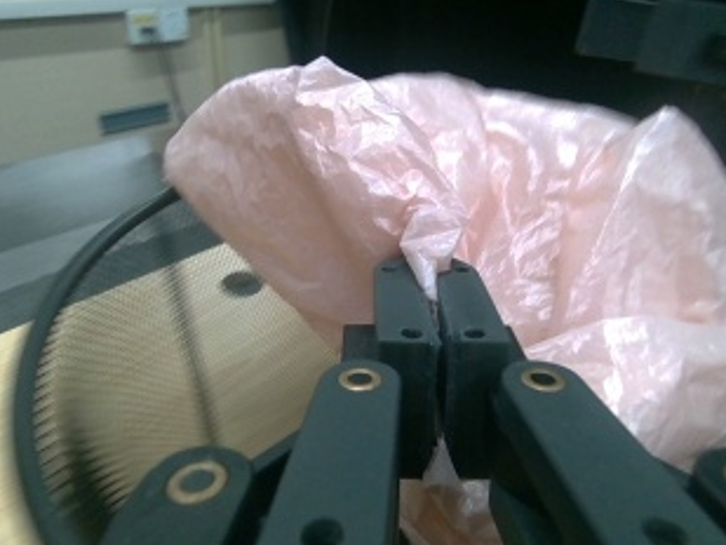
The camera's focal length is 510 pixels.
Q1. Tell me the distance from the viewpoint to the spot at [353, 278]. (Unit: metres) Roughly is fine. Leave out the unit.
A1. 0.15

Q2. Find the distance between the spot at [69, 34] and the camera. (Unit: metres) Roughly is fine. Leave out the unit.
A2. 1.29

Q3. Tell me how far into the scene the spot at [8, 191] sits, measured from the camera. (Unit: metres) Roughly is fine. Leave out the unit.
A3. 1.83

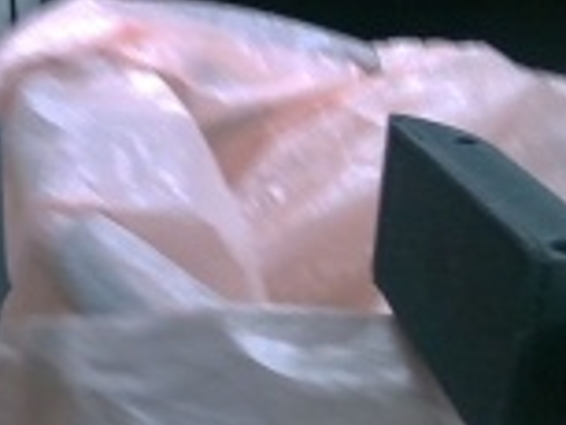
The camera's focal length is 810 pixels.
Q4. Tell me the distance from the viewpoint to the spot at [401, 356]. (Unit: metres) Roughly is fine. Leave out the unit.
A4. 0.12

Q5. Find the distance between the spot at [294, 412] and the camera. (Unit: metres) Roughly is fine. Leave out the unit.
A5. 0.11

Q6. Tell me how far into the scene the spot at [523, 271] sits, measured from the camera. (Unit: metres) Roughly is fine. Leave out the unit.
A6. 0.08

